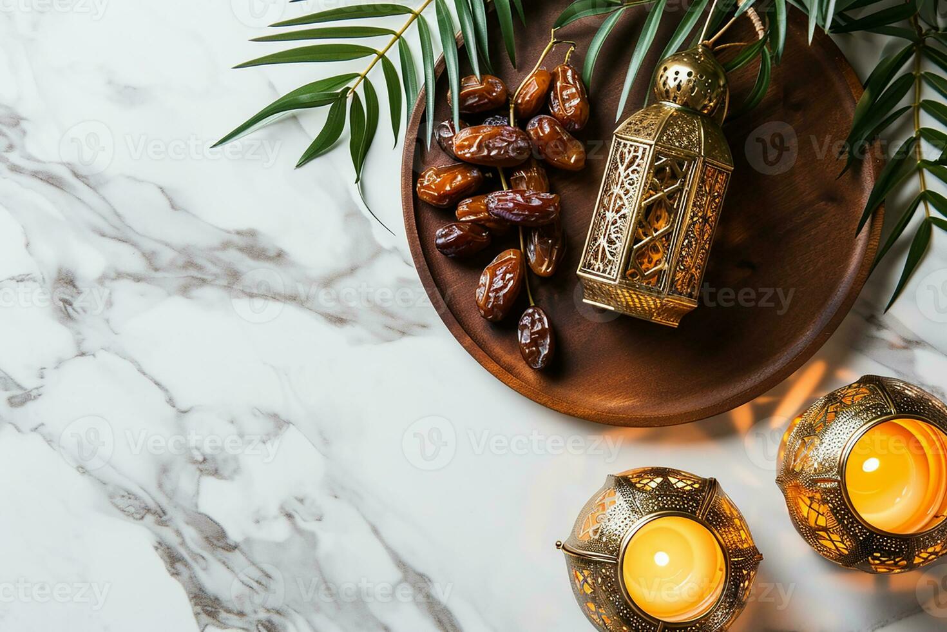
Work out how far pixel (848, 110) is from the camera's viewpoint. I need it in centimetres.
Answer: 44.3
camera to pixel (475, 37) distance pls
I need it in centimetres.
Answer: 44.5
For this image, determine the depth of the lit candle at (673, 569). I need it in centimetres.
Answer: 41.6
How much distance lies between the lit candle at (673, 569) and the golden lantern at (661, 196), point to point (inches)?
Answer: 7.1
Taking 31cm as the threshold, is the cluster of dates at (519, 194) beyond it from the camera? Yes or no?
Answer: Yes
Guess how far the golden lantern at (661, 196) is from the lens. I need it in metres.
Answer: 0.405
